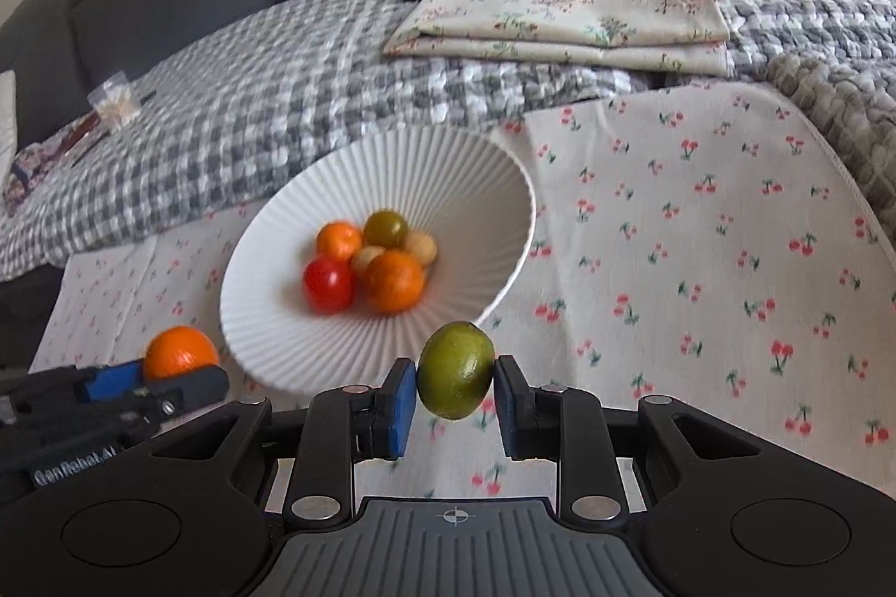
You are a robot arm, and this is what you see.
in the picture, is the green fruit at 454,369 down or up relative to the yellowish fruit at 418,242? Down
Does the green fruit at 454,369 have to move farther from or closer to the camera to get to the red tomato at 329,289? Farther
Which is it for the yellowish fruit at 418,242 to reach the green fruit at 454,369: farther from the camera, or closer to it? Closer
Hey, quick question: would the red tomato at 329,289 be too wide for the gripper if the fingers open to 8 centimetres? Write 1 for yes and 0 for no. 0
